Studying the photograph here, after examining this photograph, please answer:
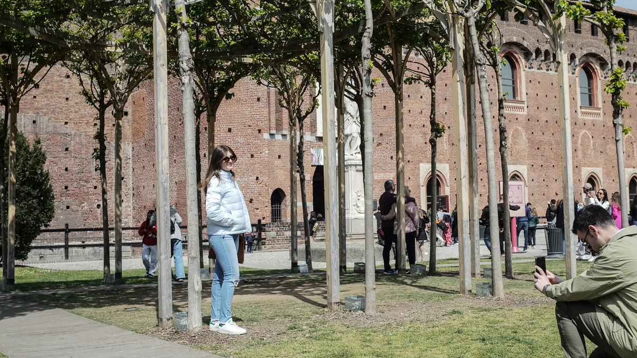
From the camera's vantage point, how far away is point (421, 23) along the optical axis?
37.8 ft

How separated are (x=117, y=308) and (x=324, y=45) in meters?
4.18

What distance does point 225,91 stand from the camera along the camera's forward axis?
13678 mm

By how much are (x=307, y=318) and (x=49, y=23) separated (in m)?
7.24

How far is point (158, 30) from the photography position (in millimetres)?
6963

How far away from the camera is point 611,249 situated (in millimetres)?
3792

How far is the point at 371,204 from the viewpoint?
815 centimetres

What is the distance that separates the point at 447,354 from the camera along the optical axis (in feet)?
17.8

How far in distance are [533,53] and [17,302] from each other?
33.1 metres

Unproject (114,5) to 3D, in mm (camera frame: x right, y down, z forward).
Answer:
(-3071, -2619, 10509)

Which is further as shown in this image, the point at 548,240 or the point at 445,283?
the point at 548,240

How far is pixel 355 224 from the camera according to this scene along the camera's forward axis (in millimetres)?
24920

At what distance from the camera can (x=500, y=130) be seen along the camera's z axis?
1219cm

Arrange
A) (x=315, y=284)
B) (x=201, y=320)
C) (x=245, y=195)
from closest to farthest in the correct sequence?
(x=201, y=320), (x=315, y=284), (x=245, y=195)

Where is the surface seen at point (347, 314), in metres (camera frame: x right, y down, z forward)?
(0.32, 1.48, 7.57)

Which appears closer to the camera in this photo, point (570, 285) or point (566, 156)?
point (570, 285)

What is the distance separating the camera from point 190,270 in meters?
6.54

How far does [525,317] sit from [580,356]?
11.2 feet

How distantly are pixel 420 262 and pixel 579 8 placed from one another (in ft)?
35.3

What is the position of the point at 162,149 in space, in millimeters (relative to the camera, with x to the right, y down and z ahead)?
(-1531, -294, 6821)

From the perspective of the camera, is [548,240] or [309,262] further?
[548,240]

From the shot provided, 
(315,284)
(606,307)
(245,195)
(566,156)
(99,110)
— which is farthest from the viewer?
(245,195)

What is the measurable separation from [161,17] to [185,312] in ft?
9.73
